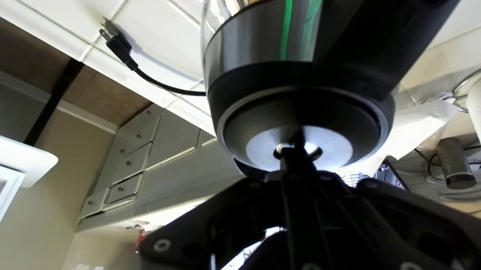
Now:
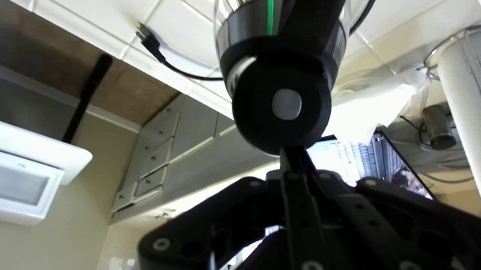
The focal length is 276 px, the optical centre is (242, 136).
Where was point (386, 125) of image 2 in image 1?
[397, 157]
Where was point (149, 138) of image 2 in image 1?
[126, 141]
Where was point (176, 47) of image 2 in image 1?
[153, 52]
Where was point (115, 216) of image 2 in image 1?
[82, 223]
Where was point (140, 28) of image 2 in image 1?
[106, 25]
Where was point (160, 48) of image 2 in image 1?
[131, 53]
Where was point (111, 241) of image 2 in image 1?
[76, 251]
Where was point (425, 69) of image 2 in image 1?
[452, 99]
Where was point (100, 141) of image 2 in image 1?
[72, 141]
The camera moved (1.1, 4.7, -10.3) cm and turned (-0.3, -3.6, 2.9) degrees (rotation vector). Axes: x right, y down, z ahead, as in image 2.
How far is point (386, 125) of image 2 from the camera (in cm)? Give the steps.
Same point in image 1: (397, 157)
Lens distortion: small
Without the rotation = (397, 157) rotated by (0.3, 3.6, -2.9) degrees = (421, 148)
Parallax in x = 421 − 386 = 35 px
Pixels from centre = 421 − 242 = 179 px
Depth = (focal length × move right − pixels from centre × move ahead) ÷ parallax = (276 × 1.1 − 179 × (-10.3)) ÷ 35 = (303.6 − (-1843.7)) ÷ 35 = 2147.3 ÷ 35 = 61.4 cm
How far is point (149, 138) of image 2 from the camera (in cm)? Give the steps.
Same point in image 1: (126, 141)
Lens distortion: small
Without the rotation = (126, 141) rotated by (0.3, 3.6, -2.9) degrees = (146, 145)
Parallax in y = 145 − 138 = 7 px, too small to triangulate
Depth ≈ 226.9 cm
